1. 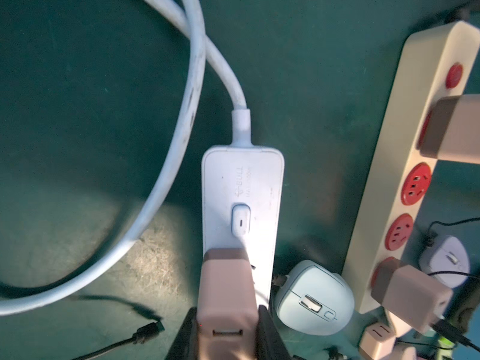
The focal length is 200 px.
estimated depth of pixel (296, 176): 16.4 cm
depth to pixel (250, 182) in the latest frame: 10.2 cm
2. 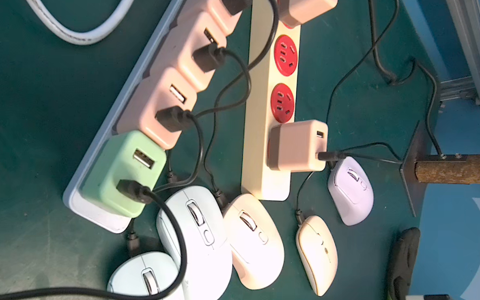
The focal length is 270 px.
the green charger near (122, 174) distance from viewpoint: 13.1 cm
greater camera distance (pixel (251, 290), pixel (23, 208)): Pixel (251, 290)
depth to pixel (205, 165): 25.7 cm
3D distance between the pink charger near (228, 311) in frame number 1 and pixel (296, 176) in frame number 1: 11.6 cm
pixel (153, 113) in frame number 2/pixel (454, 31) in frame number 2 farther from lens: Pixel (454, 31) in frame number 2
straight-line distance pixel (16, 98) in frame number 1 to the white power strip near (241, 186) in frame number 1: 10.6 cm
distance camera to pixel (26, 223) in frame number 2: 14.9 cm
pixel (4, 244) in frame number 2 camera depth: 14.0 cm
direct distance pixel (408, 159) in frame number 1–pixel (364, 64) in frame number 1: 7.8 cm
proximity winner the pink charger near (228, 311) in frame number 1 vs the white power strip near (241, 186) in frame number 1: The pink charger
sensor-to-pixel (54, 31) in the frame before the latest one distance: 8.5 cm
